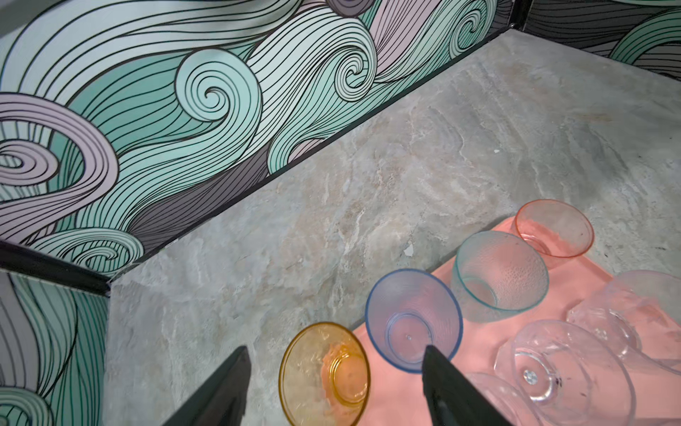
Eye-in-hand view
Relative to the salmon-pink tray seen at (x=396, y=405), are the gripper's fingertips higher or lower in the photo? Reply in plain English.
The gripper's fingertips are higher in the photo.
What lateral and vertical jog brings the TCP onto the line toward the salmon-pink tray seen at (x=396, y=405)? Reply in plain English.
The alignment correction needed for the salmon-pink tray in the gripper's frame is 7.5 cm to the right and 24.6 cm down.
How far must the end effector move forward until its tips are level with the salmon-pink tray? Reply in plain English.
The axial distance from the jaws to the salmon-pink tray is 10.5 cm.
